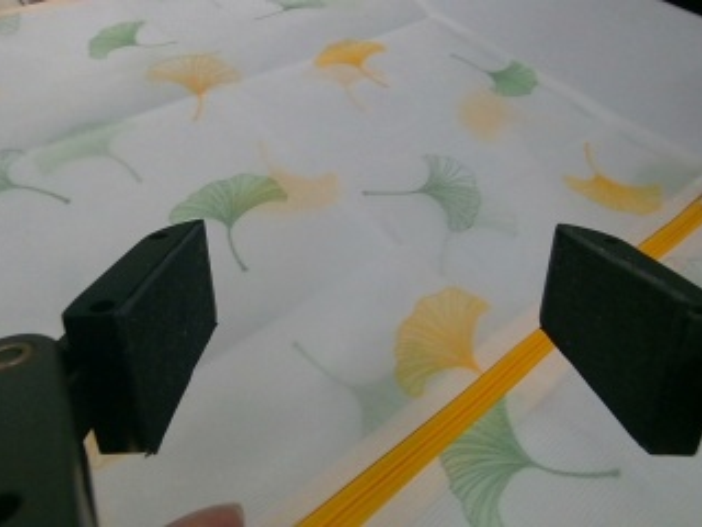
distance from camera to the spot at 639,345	8 centimetres
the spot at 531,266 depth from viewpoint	22 centimetres
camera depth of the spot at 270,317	19 centimetres
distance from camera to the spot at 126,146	25 centimetres
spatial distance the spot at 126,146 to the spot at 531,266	22 centimetres
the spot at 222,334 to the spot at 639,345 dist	14 centimetres
